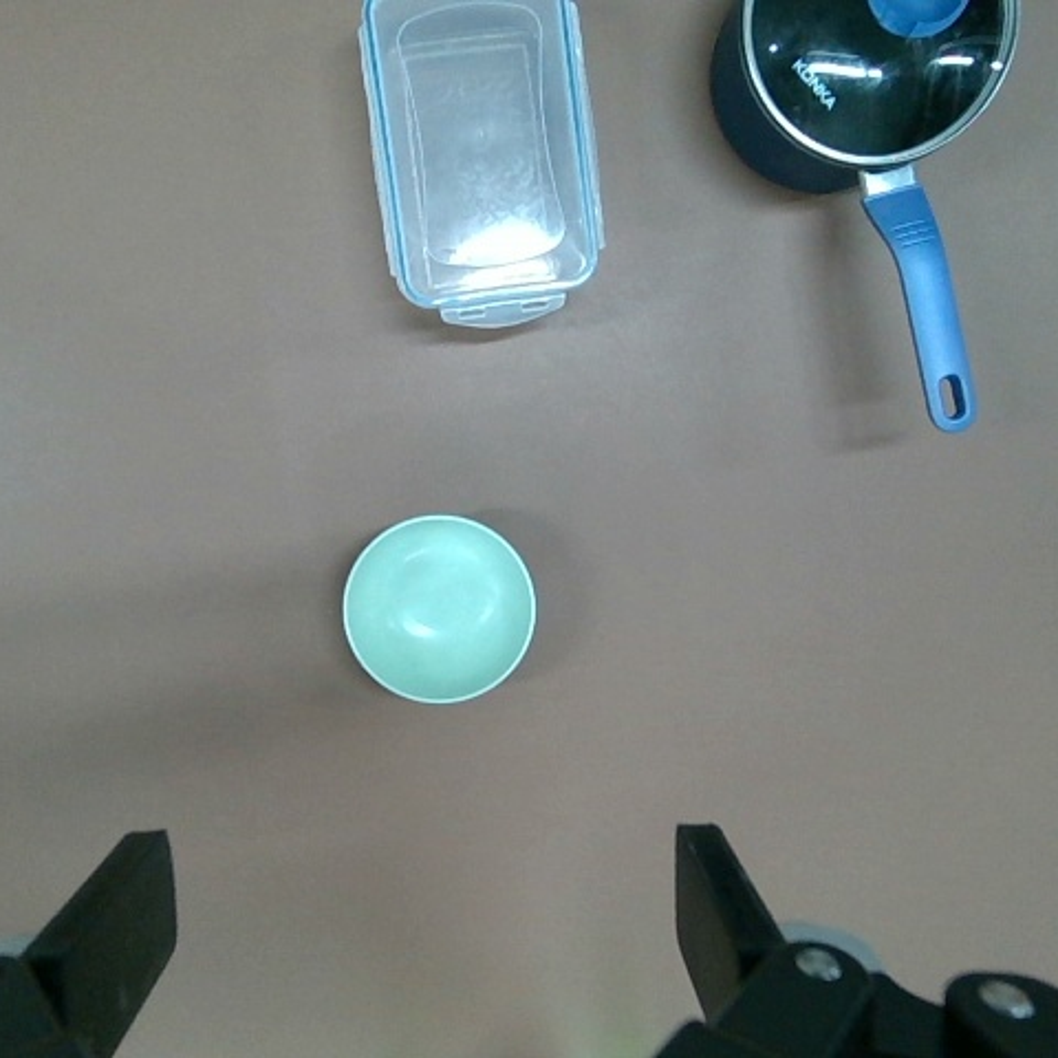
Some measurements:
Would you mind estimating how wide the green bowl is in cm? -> 13.8
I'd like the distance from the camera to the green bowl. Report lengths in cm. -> 63.4
